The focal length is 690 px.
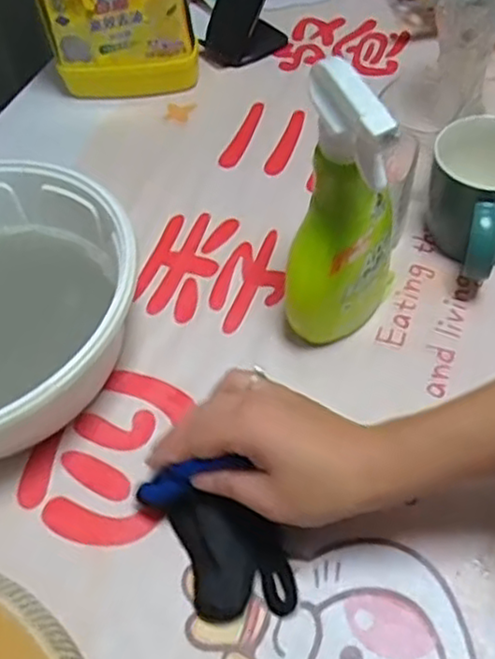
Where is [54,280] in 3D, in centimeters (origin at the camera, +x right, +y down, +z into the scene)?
(-15.1, -3.9, 55.3)

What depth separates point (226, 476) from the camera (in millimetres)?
408

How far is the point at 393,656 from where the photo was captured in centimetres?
40.1

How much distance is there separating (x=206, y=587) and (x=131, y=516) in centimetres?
6.7

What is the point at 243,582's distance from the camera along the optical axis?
1.403ft

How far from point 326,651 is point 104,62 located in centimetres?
55.9

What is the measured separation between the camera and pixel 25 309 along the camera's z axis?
0.55 metres

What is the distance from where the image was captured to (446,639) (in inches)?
15.86

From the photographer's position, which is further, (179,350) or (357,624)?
(179,350)

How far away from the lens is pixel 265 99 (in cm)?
70.3

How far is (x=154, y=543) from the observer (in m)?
0.45

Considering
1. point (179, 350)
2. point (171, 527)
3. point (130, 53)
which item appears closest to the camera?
point (171, 527)

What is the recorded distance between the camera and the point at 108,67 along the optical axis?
69.0cm

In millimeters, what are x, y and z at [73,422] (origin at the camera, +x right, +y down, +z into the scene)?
(-121, 63, 505)

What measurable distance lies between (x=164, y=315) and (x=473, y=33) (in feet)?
1.16

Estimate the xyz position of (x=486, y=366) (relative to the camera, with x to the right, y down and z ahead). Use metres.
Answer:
(0.170, 0.026, 0.492)

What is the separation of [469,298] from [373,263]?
0.321ft

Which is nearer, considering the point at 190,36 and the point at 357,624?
the point at 357,624

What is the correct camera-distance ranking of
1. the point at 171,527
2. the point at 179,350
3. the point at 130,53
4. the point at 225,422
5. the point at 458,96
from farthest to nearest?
1. the point at 130,53
2. the point at 458,96
3. the point at 179,350
4. the point at 171,527
5. the point at 225,422

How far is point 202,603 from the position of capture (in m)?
0.43

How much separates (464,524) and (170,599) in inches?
7.11

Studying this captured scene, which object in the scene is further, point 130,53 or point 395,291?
point 130,53

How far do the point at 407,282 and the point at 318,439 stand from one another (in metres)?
0.21
